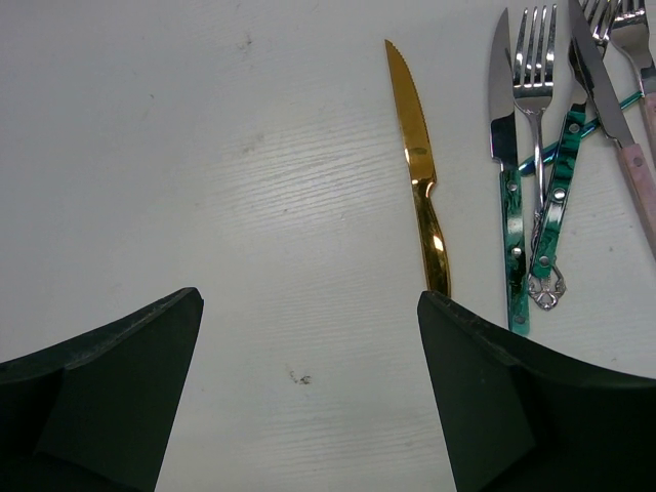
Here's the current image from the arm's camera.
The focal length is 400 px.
After spinning the image half a turn, is the pink-handled knife at pixel <628, 144> on the left-hand side?
yes

To close the sideways distance to the silver fork at pixel <535, 123>, should the arm shift left or right as seen by the wrist camera?
right

If this shot were printed on clear film and looked at from the back, would the pink-handled knife at pixel <628, 144> appear on the left or right of the gold knife at pixel <421, 174>?
left

Which side of the image, right or left, is farther from the silver fork at pixel <535, 123>?
left

